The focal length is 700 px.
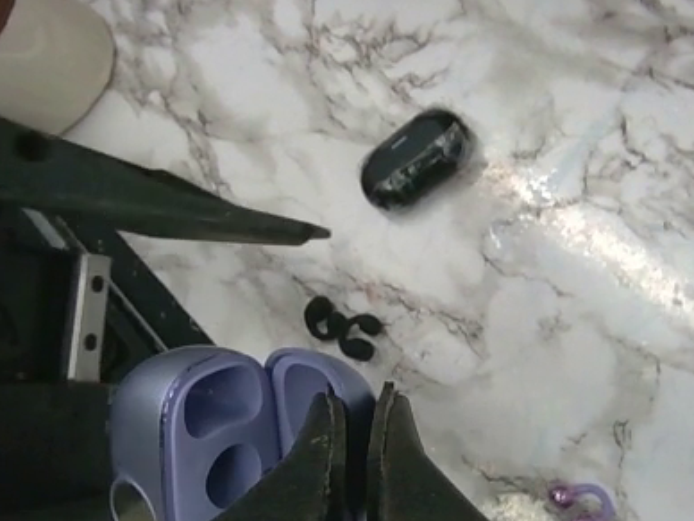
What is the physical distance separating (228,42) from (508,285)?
27.2cm

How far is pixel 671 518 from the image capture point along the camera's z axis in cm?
29.6

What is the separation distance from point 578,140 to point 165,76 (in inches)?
12.12

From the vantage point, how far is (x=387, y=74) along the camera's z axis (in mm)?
430

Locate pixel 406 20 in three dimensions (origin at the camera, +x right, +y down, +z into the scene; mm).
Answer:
(37, -144, 432)

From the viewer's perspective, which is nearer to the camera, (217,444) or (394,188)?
(217,444)

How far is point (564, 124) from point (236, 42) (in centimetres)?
24.2

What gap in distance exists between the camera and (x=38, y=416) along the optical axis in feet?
0.72

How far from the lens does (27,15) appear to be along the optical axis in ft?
1.61

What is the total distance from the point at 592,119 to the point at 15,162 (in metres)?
0.28

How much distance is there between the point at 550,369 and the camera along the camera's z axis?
0.34 metres

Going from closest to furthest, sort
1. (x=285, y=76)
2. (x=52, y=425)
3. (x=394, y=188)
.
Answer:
(x=52, y=425), (x=394, y=188), (x=285, y=76)

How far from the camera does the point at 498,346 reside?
13.99 inches

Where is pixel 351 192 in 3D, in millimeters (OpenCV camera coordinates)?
(3, -40, 422)

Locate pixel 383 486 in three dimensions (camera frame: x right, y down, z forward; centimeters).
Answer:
(0.5, 3.0, 9.0)

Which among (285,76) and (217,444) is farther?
(285,76)

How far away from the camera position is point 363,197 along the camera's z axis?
41.7 cm

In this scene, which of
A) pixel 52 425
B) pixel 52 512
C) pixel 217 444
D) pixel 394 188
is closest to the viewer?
pixel 217 444

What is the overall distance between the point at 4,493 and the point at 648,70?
334 millimetres

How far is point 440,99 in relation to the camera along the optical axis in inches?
16.04

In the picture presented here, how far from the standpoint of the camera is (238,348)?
436 mm

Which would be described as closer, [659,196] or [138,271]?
[659,196]

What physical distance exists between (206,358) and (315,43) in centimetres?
36.1
